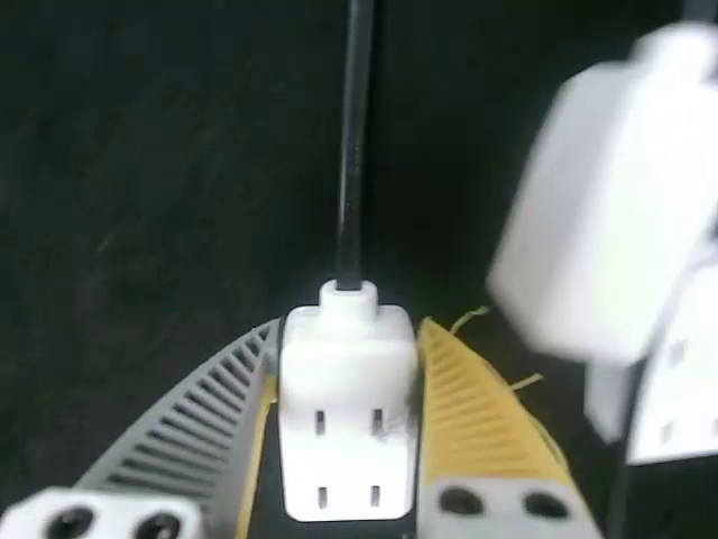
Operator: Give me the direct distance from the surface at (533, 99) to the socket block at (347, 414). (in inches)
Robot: It comes to 3.0 inches.
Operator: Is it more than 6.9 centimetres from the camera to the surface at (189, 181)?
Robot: yes
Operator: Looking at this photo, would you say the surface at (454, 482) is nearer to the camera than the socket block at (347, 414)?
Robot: yes
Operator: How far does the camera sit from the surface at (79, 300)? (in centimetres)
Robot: Estimated at 12.0 centimetres.
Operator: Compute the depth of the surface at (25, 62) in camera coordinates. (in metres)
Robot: Maybe 0.097 metres.
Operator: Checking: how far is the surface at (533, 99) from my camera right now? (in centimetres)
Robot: 10.1 centimetres from the camera.
